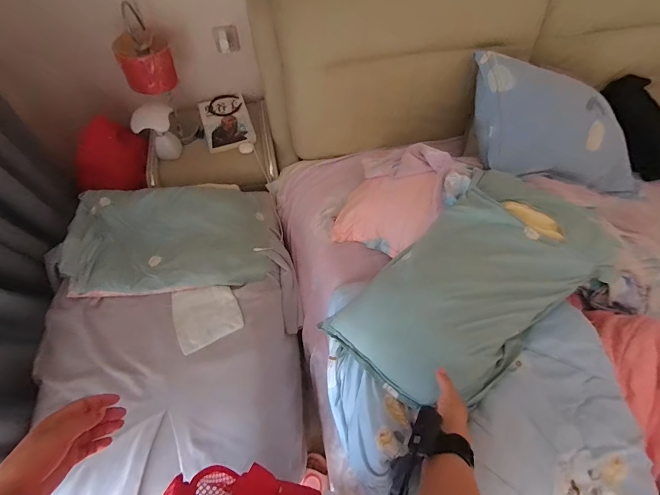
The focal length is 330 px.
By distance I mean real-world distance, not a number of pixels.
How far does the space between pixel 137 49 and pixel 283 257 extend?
2.746 feet

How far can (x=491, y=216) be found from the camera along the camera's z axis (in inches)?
31.33

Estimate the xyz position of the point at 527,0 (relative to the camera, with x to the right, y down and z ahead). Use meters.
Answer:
(0.698, -0.874, 1.176)

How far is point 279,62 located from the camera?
118.1 centimetres

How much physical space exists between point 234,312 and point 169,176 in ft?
2.109

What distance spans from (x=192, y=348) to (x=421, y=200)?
0.828 m

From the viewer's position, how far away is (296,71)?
1.224 metres

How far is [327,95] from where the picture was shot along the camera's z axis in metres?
1.307

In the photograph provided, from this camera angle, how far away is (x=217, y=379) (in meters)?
0.957

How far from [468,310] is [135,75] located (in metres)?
1.259

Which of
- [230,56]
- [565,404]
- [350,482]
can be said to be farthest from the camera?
[230,56]

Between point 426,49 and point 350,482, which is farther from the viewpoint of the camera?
point 426,49

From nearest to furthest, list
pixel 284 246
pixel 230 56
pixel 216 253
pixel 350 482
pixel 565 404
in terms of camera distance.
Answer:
pixel 565 404, pixel 350 482, pixel 216 253, pixel 284 246, pixel 230 56

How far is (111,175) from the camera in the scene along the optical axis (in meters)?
1.209

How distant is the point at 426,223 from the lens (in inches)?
39.79

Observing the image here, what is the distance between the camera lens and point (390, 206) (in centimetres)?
107.5

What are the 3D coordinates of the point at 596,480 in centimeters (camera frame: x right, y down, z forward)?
(49.6, 43.2, 61.7)

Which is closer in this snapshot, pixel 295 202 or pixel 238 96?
pixel 295 202

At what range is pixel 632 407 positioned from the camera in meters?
0.777

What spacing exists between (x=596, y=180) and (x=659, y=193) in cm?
31.7

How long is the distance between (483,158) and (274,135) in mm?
776

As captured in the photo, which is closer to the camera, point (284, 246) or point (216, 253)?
point (216, 253)

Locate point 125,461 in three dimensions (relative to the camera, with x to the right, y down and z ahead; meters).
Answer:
(-0.523, 0.548, 0.851)
